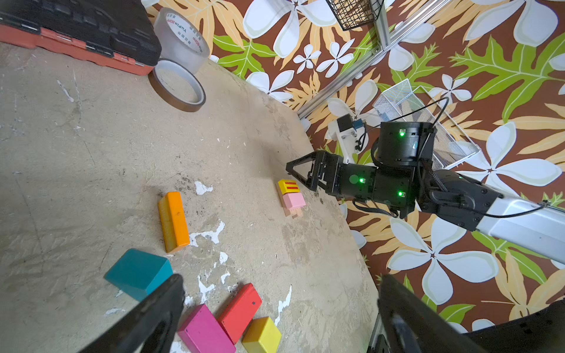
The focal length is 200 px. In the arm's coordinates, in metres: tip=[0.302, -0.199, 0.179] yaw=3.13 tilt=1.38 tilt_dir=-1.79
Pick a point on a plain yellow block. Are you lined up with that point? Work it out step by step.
Plain yellow block: at (171, 211)
Going straight down, the gripper lands at: (136, 341)
Gap right in the picture ≈ -0.026 m (measured parallel to the ground, though from here the point appears right of the landing spot)
Gap up in the picture ≈ 0.100 m
Picture right, in the arm's axes = (cos(yaw), sin(yaw)) = (cos(3.13), sin(3.13)) = (-1.000, 0.012)
Picture up, in the arm's axes = (-sin(yaw), cos(yaw)) = (-0.012, -1.000)
Move = gap right × picture right + gap up × picture up = -0.026 × (-1.000, 0.012) + 0.100 × (-0.012, -1.000) = (0.025, -0.100) m
Goal = tip + move = (0.302, -0.199) + (0.025, -0.100) = (0.327, -0.299) m
Distance to move = √(0.025² + (-0.100)²) = 0.103 m
Lined up (within 0.02 m)? 0.103 ≥ 0.02, so no
